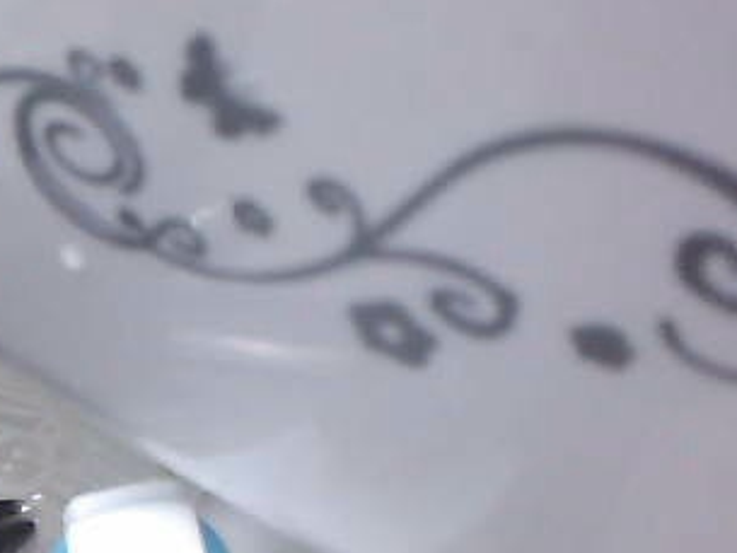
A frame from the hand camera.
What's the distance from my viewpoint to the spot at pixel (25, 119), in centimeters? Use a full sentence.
The spot at pixel (25, 119) has a depth from the camera of 8.0 cm.
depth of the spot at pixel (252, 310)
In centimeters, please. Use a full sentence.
The spot at pixel (252, 310) is at a depth of 8.1 cm.
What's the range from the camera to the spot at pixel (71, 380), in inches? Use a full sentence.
The range from the camera to the spot at pixel (71, 380) is 4.1 in.
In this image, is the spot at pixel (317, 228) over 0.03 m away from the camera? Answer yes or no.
yes
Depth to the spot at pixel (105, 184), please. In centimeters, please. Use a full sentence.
The camera sees the spot at pixel (105, 184) at a depth of 8.0 cm.
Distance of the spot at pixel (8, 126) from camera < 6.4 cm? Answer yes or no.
no
